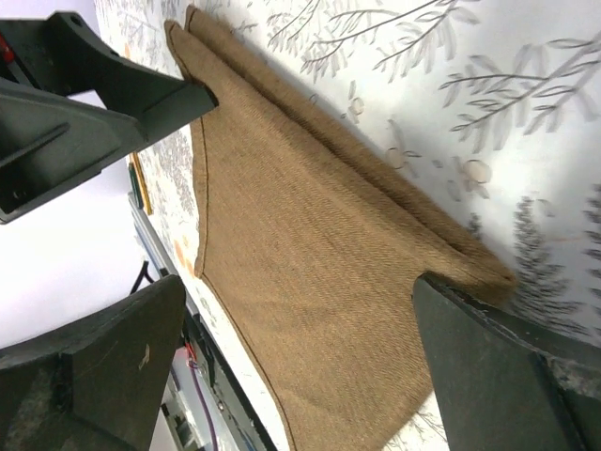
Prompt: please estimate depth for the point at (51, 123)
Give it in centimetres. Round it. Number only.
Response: 19

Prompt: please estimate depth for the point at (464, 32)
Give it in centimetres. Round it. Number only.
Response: 11

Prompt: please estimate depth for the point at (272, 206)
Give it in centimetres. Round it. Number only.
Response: 24

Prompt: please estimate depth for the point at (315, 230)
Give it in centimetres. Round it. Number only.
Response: 21

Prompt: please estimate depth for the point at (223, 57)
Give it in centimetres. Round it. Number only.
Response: 23

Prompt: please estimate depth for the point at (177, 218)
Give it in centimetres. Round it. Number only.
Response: 47

